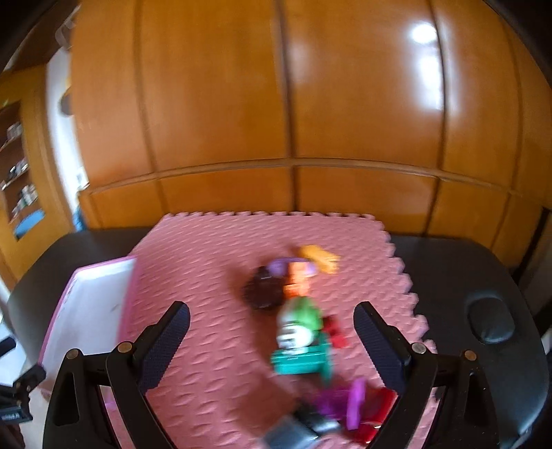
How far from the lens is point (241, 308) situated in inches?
11.60

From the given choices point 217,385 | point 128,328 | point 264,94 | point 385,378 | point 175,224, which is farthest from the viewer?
point 175,224

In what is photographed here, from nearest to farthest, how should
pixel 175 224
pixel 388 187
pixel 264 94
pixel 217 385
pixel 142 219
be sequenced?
pixel 217 385
pixel 264 94
pixel 388 187
pixel 175 224
pixel 142 219

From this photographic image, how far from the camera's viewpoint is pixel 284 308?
233mm

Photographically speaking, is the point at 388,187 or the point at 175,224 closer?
the point at 388,187

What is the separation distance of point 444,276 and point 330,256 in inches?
10.54

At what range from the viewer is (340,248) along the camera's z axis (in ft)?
1.301

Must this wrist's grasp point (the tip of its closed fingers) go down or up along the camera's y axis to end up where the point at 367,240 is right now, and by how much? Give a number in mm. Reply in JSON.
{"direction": "up", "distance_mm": 37}

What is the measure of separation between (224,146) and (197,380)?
0.462m

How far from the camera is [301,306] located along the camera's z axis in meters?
0.224

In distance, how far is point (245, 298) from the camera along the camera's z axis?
275 millimetres

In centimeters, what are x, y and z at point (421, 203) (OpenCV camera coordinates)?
(39.6, -9.8, 45.4)

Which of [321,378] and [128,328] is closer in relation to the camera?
[321,378]

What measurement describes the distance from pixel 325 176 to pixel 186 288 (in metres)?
0.377

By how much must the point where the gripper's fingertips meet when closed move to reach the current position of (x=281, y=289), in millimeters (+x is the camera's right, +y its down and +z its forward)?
(12, 29, 154)

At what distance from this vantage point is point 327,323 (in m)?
0.224

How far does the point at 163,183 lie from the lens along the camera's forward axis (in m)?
0.528

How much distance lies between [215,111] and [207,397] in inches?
20.64

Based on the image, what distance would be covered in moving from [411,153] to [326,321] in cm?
43.3

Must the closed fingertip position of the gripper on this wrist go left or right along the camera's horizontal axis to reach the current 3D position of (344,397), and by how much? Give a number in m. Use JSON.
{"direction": "right", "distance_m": 0.069}

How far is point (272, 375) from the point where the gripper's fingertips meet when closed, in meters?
0.143

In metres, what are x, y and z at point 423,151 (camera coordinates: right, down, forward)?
(0.363, -0.215, 0.380)

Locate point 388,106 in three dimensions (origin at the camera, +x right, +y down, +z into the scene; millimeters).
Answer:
(256, -293, 344)

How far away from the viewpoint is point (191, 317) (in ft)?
0.925

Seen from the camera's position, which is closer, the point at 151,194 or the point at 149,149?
the point at 149,149

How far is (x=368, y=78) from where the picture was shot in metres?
0.318

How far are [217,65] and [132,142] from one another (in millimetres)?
319
